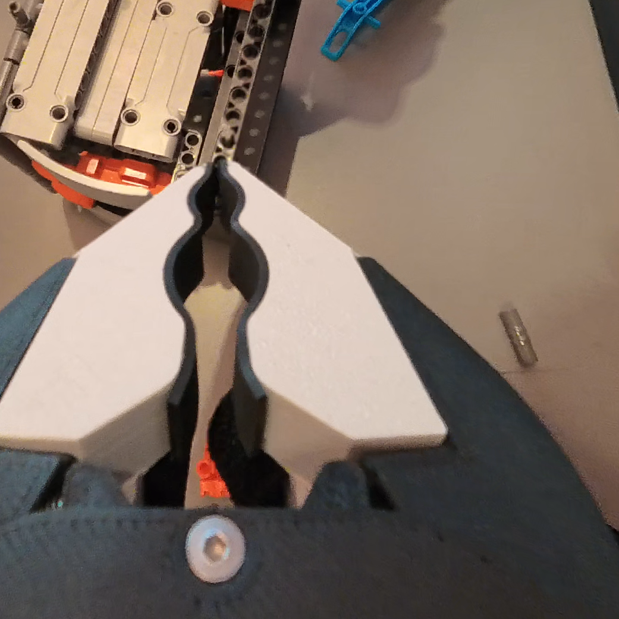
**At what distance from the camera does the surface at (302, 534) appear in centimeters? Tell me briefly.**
The distance between the lens and the surface at (302, 534) is 5.7 centimeters.

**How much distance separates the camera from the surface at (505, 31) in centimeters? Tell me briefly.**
The distance between the lens and the surface at (505, 31) is 26.7 centimeters.

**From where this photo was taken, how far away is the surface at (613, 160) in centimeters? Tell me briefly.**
The z-distance from the camera to the surface at (613, 160) is 26.3 centimeters.

